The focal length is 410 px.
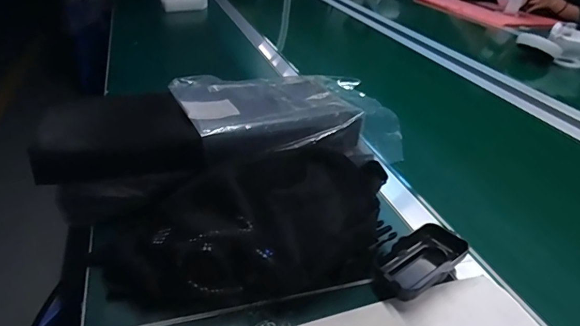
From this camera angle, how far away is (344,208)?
1.308ft

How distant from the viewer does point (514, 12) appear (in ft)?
5.223

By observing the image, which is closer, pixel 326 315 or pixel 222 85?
pixel 326 315

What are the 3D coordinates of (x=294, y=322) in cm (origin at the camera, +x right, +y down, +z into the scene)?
(0.4, 13.8, 36.1)

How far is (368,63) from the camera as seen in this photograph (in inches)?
81.18

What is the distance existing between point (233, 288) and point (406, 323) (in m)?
0.157

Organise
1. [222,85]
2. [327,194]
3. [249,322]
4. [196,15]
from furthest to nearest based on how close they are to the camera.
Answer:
[196,15]
[222,85]
[327,194]
[249,322]

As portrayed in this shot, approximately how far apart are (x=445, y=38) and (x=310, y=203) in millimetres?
1721

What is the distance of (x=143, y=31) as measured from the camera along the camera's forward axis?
1.206m

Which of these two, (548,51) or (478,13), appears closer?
(548,51)

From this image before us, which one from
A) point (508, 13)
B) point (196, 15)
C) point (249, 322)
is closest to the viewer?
point (249, 322)

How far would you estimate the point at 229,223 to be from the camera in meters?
0.393

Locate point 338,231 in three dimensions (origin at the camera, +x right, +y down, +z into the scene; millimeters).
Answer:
(45, 64, 387)

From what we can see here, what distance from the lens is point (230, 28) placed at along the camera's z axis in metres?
1.305

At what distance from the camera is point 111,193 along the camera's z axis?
1.434ft

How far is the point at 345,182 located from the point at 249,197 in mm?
100

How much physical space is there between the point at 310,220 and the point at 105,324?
19.9 centimetres

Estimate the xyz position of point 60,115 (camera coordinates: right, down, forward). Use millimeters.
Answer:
(-867, -179, 1539)

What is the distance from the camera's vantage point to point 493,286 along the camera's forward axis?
1.339ft

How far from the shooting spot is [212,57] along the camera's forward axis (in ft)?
4.432

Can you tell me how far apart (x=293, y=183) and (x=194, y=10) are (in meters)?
0.997

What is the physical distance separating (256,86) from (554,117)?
73.0 centimetres

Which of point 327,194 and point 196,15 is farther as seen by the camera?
point 196,15
